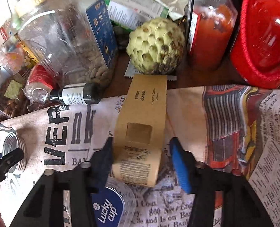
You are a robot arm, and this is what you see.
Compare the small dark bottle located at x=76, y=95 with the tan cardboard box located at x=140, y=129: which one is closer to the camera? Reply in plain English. Between the tan cardboard box located at x=140, y=129 and the small dark bottle located at x=76, y=95, the nearer to the camera turns out to be the tan cardboard box.
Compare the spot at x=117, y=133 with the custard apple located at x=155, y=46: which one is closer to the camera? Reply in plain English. Between the custard apple located at x=155, y=46 and the spot at x=117, y=133, the nearer to the camera turns out to be the spot at x=117, y=133.
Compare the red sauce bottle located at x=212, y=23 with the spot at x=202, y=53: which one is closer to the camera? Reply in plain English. Between the spot at x=202, y=53 and the red sauce bottle located at x=212, y=23, the nearer to the camera turns out to be the red sauce bottle located at x=212, y=23.
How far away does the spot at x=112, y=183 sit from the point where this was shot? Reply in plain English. The scene depth at the spot at x=112, y=183 is 116 millimetres.
